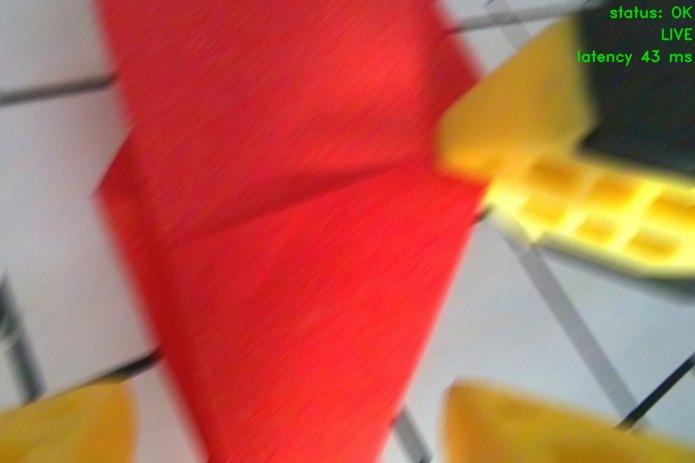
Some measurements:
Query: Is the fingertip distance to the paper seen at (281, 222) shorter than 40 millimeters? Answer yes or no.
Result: No
